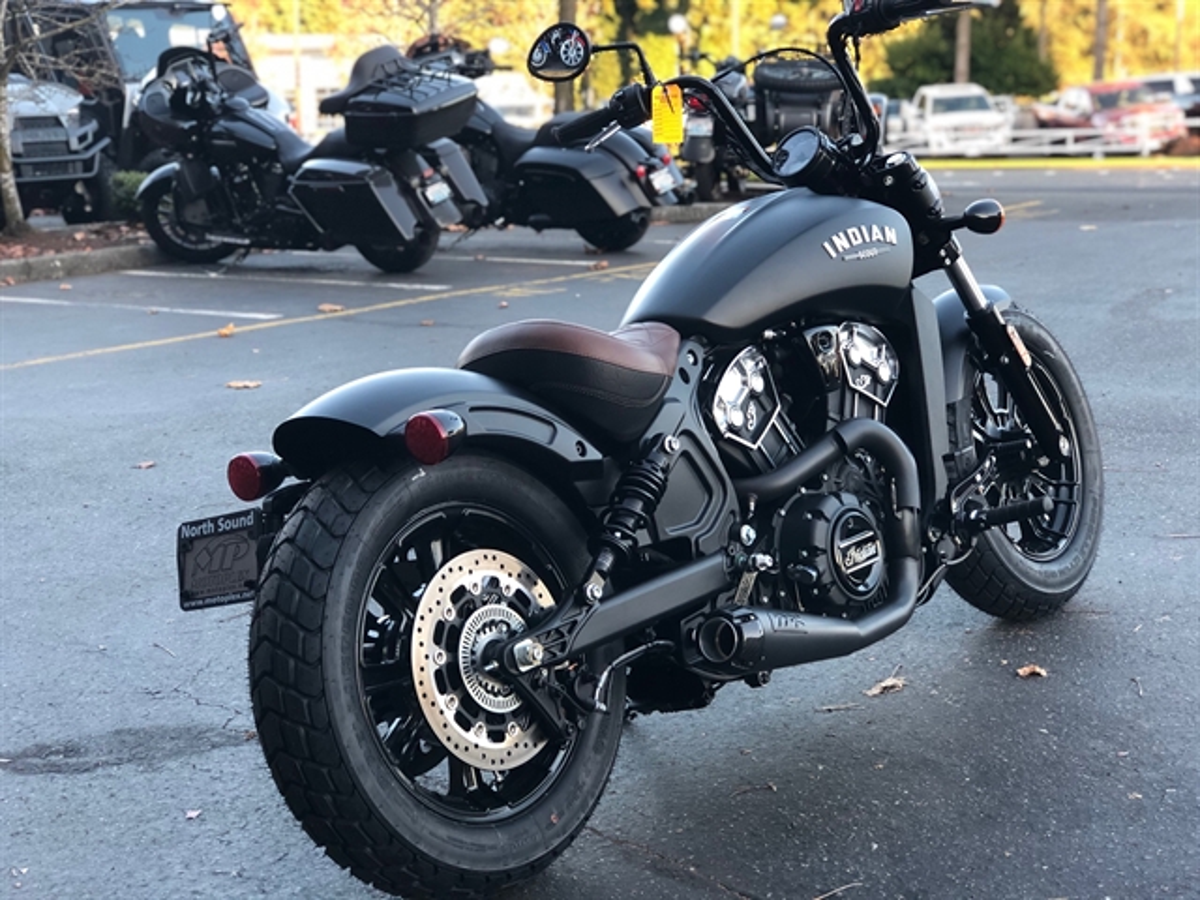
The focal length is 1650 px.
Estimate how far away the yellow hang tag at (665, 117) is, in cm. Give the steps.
Edges: (671, 84), (672, 150)
Physical size ~ 14.4 cm
Size in the image = sqrt((672 - 671)**2 + (150 - 84)**2) = 66 px
Depth = focal length * physical size / size in the image = 1650 * 14.4 / 66 = 360.0 cm
